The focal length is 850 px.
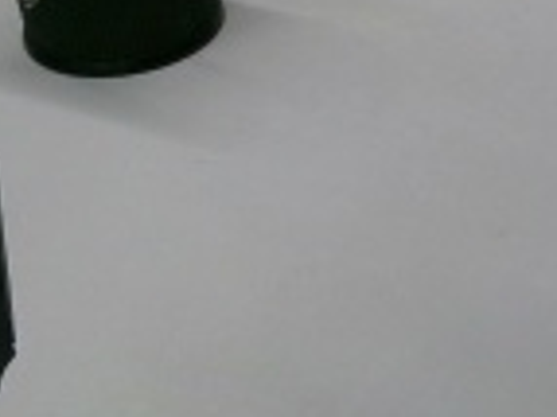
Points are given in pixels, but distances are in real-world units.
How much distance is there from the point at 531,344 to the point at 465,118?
9.8cm

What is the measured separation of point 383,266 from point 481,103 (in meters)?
0.087

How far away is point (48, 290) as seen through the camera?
23.8cm

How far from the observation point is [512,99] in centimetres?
29.1

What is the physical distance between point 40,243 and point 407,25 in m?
0.169

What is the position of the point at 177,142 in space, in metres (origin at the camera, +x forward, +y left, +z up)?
(0.286, 0.034, 0.023)

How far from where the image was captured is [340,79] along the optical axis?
1.013 ft

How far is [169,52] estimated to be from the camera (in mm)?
321

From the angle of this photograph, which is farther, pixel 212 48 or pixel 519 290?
pixel 212 48

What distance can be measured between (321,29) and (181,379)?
0.174 metres

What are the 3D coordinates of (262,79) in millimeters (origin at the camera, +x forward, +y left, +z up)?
(312, 6, 48)

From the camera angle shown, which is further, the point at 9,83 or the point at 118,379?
the point at 9,83

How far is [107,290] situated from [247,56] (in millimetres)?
125

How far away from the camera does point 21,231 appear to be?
0.257 meters

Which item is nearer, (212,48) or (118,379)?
(118,379)

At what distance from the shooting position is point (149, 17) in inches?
12.18

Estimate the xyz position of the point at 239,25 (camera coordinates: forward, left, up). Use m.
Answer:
(0.343, 0.016, 0.075)

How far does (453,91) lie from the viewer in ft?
0.977

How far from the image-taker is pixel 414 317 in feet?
0.729

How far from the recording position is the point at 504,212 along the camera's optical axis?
0.817 ft
